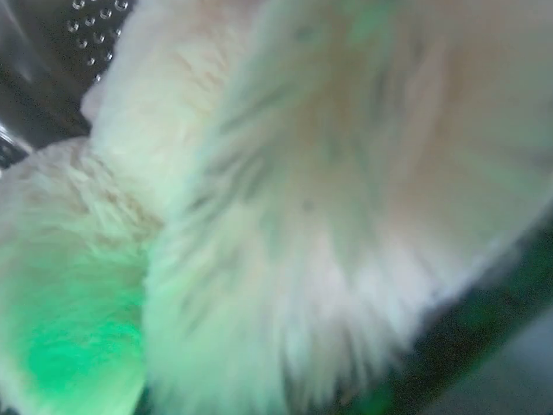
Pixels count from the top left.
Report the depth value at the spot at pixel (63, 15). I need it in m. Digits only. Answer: 0.215
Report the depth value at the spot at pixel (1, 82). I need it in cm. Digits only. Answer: 20.8
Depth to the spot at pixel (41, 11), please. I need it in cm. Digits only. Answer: 20.4
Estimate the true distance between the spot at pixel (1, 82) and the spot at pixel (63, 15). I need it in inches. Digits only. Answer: 3.0
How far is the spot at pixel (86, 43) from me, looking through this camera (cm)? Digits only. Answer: 23.3
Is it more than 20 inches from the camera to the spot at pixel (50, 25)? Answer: No
